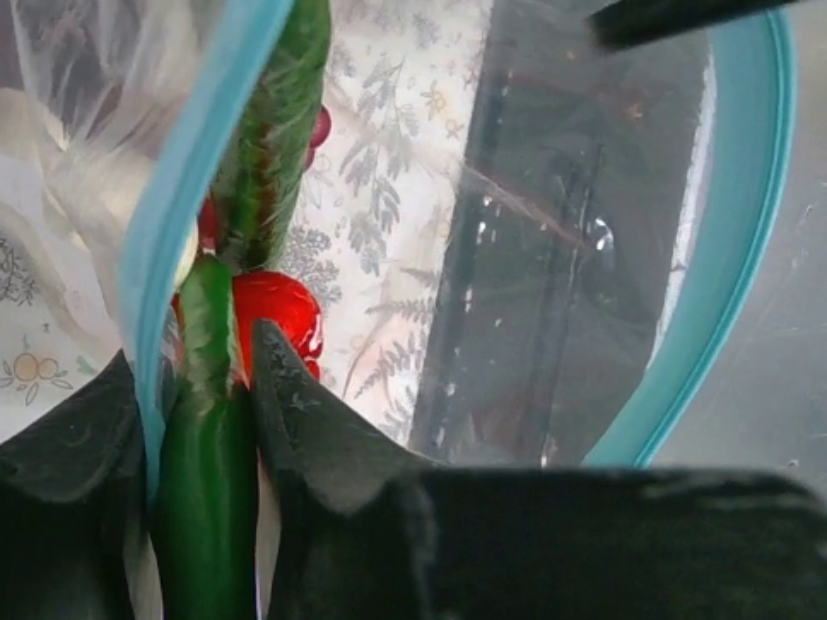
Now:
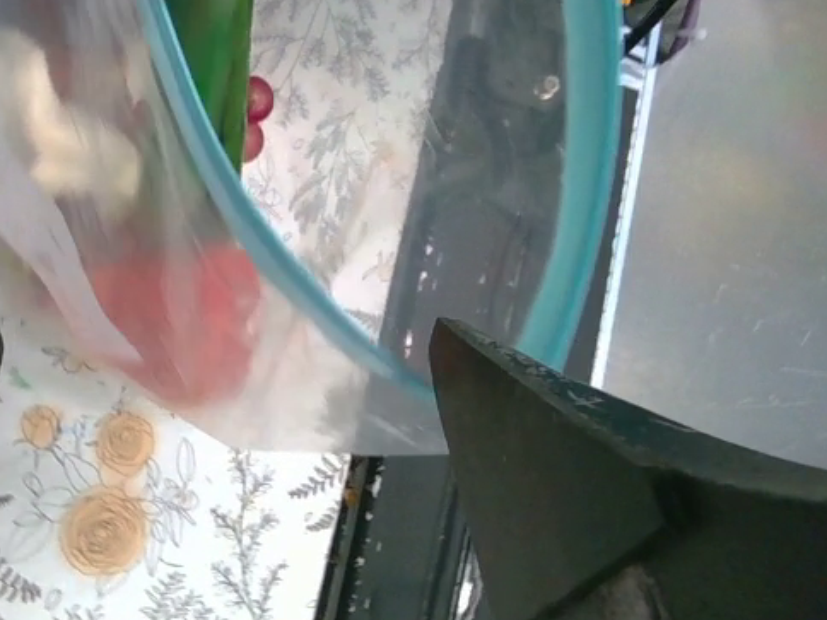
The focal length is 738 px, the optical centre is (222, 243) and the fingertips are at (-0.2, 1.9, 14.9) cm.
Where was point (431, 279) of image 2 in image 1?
[490, 231]
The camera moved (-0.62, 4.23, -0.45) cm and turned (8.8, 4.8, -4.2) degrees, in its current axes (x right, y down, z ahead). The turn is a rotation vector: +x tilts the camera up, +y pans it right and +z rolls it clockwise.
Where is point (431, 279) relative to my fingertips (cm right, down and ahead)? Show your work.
In image 1: (490, 231)
Lens distortion: small
With the camera's turn undone = (490, 231) rotated by (-8.8, -4.8, 4.2) degrees = (420, 361)
Parallax in y = 361 − 279 = 82 px
Pixels from centre = 361 − 243 = 118 px
Depth = (focal length × move down − pixels from centre × move ahead) / parallax = (738 × 4.23 − 118 × (-0.45)) / 82 = (3121.74 − (-53.1)) / 82 = 3174.84 / 82 = 38.7 cm
Right of the camera = (x − centre x) × depth / focal length = (431 − 222) × 38.7 / 738 = 11.0 cm
Down from the camera = (y − centre y) × depth / focal length = (279 − 243) × 38.7 / 738 = 1.9 cm
Offset = (right, down, depth) − fingertips = (11.0, 1.9, 38.7) − (-0.2, 1.9, 14.9) = (11.2, 0.0, 23.8) cm
Is that point where the fingertips would close? no
